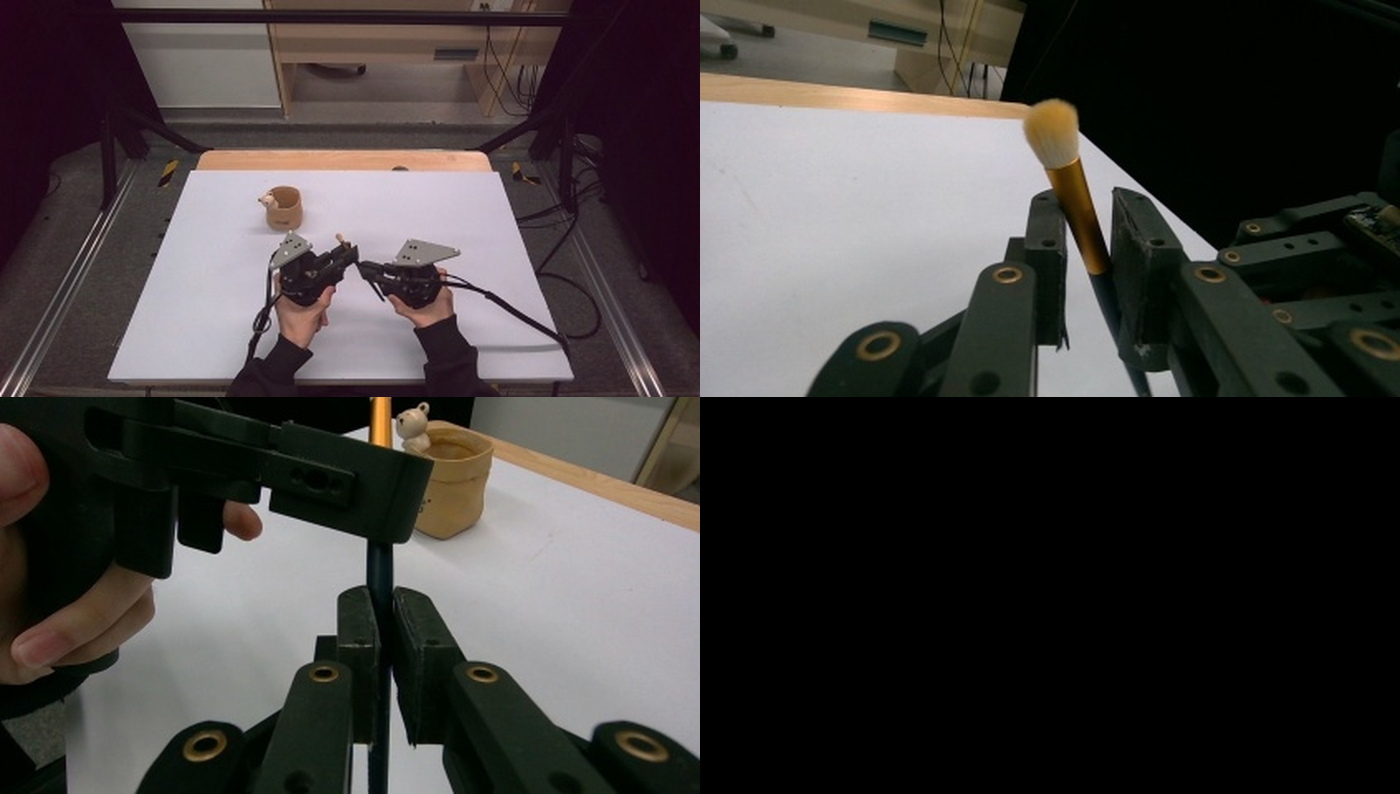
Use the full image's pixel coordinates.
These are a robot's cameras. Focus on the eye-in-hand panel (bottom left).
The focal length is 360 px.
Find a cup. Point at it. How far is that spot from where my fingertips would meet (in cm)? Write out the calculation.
Where the fingertips would meet: pixel (377, 616), depth ≈ 11.2 cm
Cup: pixel (453, 475), depth ≈ 29.1 cm
Forward = object depth - fingertip depth = 29.1 - 11.2 = 17.9 cm
Right of the fingertips ≈ 7.6 cm
Down from the fingertips ≈ -10.4 cm
Total distance = sqrt(forward^2 + right^2 + down^2) = sqrt(17.9^2 + 7.6^2 + (-10.4)^2) = 22.1 cm
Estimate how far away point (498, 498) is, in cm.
38.3
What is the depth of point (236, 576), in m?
0.318
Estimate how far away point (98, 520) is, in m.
0.115
